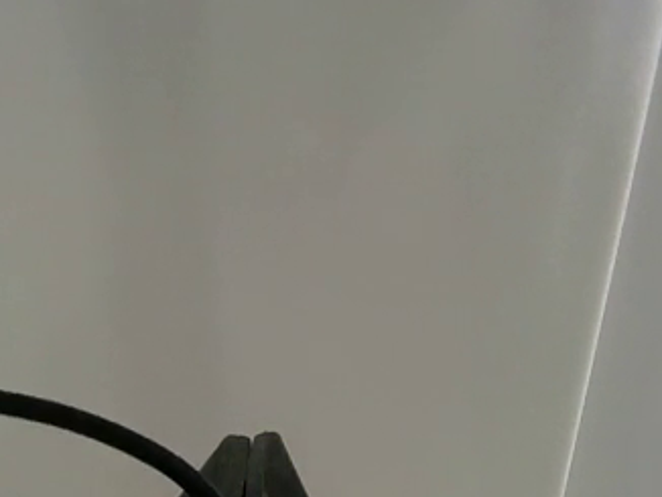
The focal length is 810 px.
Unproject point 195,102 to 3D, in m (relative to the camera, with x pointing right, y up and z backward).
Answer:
(-0.079, 0.084, -0.474)

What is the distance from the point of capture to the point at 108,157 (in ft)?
1.617

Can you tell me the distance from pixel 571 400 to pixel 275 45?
299mm

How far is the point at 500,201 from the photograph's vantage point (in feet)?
1.594

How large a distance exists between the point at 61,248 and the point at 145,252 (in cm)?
5.7

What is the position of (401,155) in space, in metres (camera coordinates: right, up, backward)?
(0.040, 0.053, -0.478)

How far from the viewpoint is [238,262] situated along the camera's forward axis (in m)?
0.516

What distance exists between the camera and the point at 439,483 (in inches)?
22.82

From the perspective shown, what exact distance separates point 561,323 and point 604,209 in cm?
7.8

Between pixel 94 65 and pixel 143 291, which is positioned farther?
pixel 143 291

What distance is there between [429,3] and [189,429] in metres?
0.332

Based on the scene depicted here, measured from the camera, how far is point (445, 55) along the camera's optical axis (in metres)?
0.454

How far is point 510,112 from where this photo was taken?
1.523 feet

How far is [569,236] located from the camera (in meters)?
0.493

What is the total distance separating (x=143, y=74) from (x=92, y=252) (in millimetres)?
125

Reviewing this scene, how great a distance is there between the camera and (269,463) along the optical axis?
0.122 metres

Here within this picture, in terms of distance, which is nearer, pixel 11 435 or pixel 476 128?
pixel 476 128

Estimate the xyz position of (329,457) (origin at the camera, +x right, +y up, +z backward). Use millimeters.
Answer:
(-1, -153, -577)

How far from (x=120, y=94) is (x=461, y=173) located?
0.204 m

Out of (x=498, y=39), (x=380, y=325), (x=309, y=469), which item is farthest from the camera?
(x=309, y=469)

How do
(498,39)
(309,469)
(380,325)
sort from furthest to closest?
(309,469) > (380,325) > (498,39)

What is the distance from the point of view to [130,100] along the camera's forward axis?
0.477m
